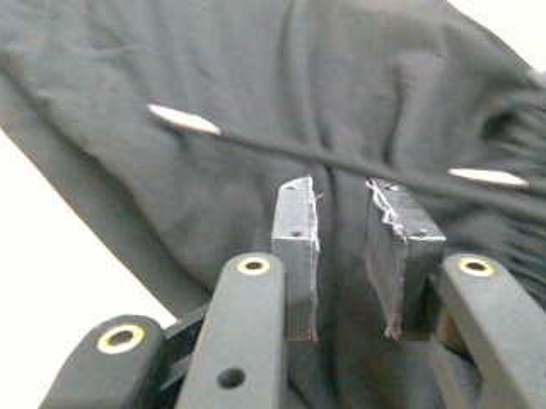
Input: Where along the depth axis is pixel [38, 357], counting from the camera, in mm? A rough figure will do. Tell me briefly.
Output: Depth: 115mm.
Input: Which is nearest the camera out of the black drawstring located at [326, 157] and pixel [14, 132]? Tell me briefly.
Output: It's pixel [14, 132].
Input: Depth reading at the cloth located at [198, 69], in mm? A rough figure will do. Tell me briefly.
Output: Roughly 187mm from the viewpoint.
Input: How far back from the lens is pixel [19, 174], in mm? A rough figure will do. Tell me briefly.
Output: It's 140mm away.
Input: Not the pixel distance, the real one: how far is the cloth located at [198, 69] from the black drawstring located at [326, 157], in mm? A rough figure will do. Tell me briefly.
Output: 78mm or so.
Input: Could you figure out which of pixel [137, 353] and pixel [251, 135] is farther away? Tell me briefly.
Output: Probably pixel [251, 135].
Input: does pixel [87, 268] exceed 50mm in distance from the camera
Output: yep
Input: Could you estimate how far pixel [388, 120] is from the camera, in mm? A rough figure will do. Tell me briefly.
Output: Around 200mm.
